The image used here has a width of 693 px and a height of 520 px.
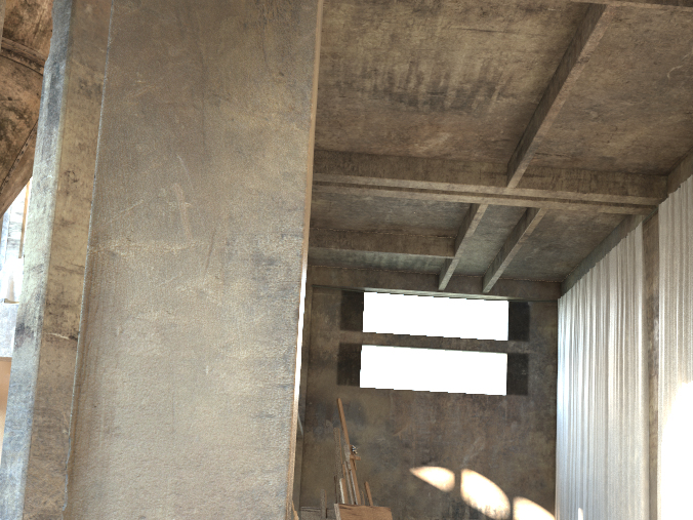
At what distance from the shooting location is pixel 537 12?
14516 millimetres

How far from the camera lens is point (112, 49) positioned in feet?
16.5

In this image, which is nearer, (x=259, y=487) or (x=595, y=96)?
(x=259, y=487)

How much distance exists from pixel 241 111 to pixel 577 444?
21770 millimetres

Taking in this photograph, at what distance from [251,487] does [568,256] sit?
75.8 feet

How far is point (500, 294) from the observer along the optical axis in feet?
94.6

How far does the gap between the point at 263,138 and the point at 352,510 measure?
2.00m

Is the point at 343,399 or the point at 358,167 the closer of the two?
the point at 358,167

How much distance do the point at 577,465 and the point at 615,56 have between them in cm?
1288

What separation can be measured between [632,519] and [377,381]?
123 ft

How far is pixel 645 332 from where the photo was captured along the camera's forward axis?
2033 cm

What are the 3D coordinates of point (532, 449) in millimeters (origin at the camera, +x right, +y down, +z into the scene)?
(5887, 5967, 27779)

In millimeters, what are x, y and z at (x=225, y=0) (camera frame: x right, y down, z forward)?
(-645, -1373, 5124)

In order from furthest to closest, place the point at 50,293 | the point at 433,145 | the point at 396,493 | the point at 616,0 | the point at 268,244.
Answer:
1. the point at 396,493
2. the point at 433,145
3. the point at 616,0
4. the point at 50,293
5. the point at 268,244

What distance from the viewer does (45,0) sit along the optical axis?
24.3 ft

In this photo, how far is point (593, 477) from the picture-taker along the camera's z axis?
2289cm

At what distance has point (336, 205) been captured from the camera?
77.0 feet

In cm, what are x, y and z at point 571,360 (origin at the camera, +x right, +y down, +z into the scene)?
(666, 295, 2626)

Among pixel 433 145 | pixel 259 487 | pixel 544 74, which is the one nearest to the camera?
pixel 259 487

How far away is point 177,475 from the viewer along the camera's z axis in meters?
4.41

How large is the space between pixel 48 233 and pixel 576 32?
11136 millimetres

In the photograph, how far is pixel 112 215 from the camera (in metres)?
4.77

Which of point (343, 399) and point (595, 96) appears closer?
point (595, 96)
